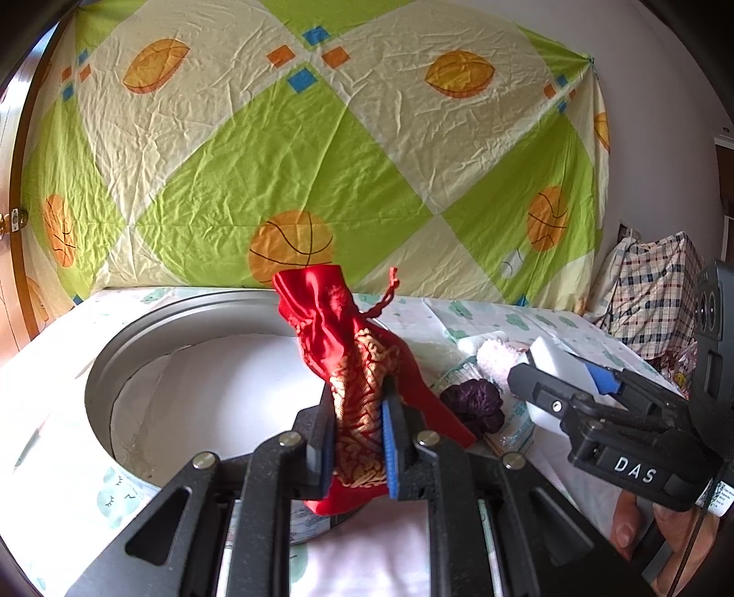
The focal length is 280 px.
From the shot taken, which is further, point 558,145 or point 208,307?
point 558,145

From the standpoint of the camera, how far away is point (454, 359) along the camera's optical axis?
0.353 meters

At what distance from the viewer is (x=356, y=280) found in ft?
1.710

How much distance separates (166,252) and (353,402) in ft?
1.608

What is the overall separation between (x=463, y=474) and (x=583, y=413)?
0.266 ft

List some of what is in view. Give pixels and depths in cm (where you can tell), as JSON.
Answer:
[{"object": "sponge", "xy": [553, 363], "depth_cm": 13.5}, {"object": "purple scrunchie", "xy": [473, 407], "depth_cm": 20.6}, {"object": "checked bag", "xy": [656, 294]}, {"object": "round metal tin", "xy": [106, 368]}]

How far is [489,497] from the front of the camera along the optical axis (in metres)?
0.061

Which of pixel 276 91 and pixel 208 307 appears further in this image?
pixel 276 91

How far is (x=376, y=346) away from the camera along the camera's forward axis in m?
0.111

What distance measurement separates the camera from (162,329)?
0.253m

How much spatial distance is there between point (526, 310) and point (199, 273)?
0.695 meters

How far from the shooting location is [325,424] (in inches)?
3.30

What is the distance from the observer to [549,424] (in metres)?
0.125

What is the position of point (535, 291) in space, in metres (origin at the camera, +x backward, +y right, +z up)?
(-0.588, 0.431, 0.054)

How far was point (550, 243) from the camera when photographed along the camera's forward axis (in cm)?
53.7

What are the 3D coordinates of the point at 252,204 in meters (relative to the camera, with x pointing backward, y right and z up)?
(-0.406, -0.172, 0.177)

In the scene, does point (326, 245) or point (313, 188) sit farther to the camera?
point (326, 245)

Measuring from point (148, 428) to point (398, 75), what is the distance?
582 millimetres
